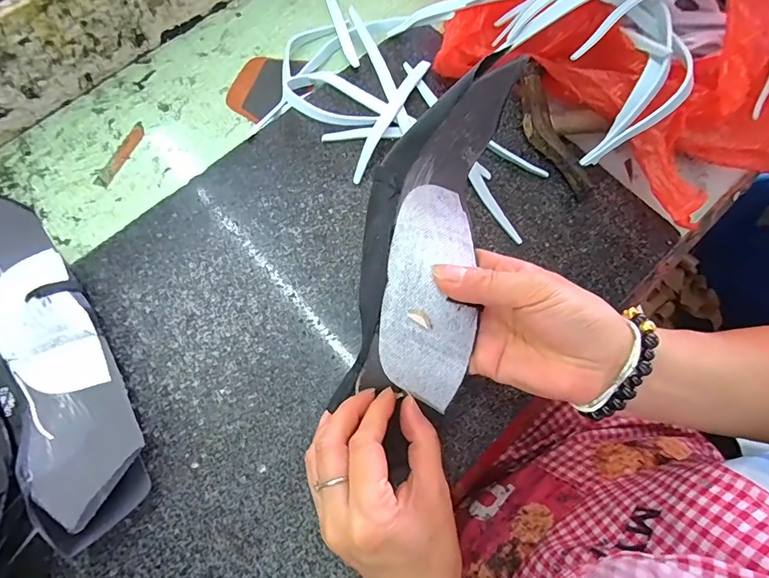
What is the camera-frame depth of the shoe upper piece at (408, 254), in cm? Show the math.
Opposite edges: (494, 52), (424, 414)
Actual span across the view ~ 23.1 cm
Span in pixels = sqrt((494 - 424)**2 + (414 - 52)**2) = 369 px
Focal length ~ 440 px
Distance = focal length * actual span / span in pixels = 440 * 23.1 / 369 = 27.5 cm
